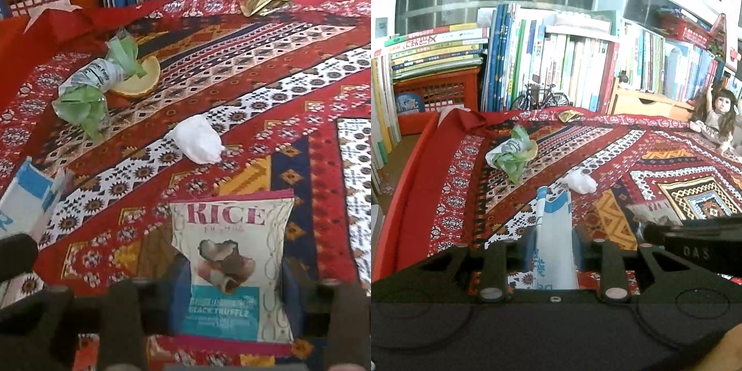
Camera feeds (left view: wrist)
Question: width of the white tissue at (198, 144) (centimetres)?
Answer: 3.2 centimetres.

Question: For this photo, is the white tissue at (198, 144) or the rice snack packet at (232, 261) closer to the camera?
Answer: The rice snack packet.

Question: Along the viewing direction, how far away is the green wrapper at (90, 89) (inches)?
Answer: 12.5 inches.

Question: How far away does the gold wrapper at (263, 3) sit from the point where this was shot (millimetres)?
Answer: 474 millimetres.

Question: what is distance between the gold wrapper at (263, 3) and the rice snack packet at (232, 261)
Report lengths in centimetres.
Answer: 41.9 centimetres.

